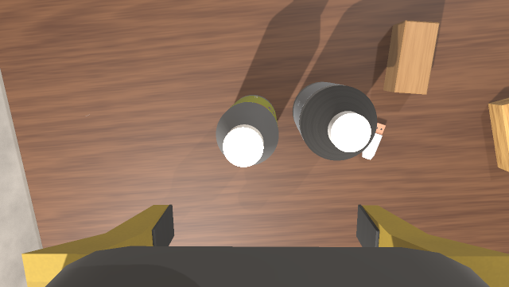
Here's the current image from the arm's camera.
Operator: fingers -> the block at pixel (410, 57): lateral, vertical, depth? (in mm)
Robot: right by 150 mm, up by 77 mm and forward by 218 mm
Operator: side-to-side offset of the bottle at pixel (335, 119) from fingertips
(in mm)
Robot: right by 53 mm
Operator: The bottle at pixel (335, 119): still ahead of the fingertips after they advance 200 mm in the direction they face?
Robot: nope
